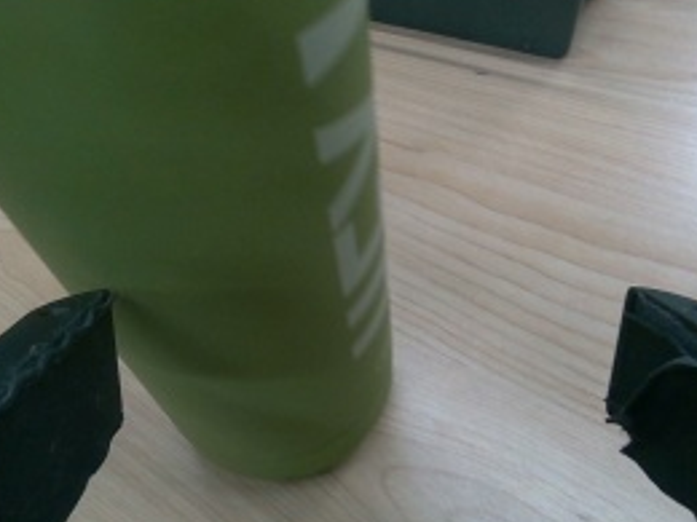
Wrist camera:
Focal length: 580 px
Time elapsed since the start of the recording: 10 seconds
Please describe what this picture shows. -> A green cylindrical object with pale lettering stands on a light wood-grain surface between two dark gripper fingers, with part of a dark object visible at the top.
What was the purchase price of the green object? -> The photo cannot show that.
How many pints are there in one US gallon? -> Eight pints
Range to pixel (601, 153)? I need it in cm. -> about 24.4 cm
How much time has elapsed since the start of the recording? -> 10 seconds
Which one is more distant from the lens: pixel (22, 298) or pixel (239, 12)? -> pixel (22, 298)
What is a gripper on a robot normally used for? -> It is normally used for grasping and holding objects.
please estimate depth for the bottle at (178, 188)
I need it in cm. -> about 8.4 cm
